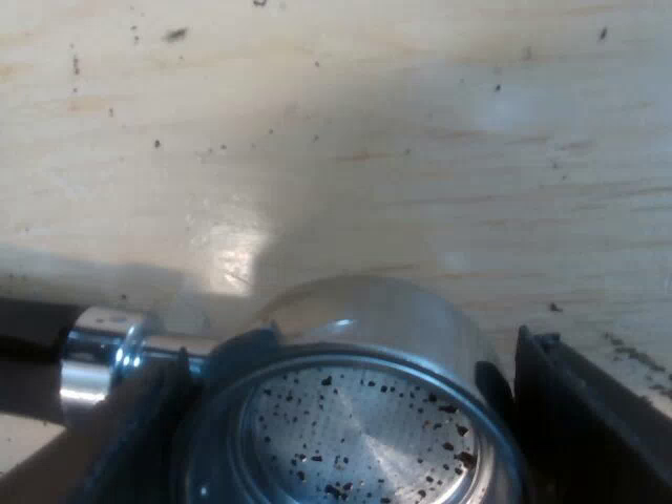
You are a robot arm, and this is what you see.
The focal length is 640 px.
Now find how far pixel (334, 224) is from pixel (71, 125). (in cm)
5.8 centimetres

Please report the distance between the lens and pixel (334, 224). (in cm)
12.9 centimetres

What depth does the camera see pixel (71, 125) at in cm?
13.4 centimetres

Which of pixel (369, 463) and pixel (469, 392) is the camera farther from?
pixel (369, 463)

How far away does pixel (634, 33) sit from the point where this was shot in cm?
10.7 centimetres

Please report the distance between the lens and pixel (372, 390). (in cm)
11.5 centimetres

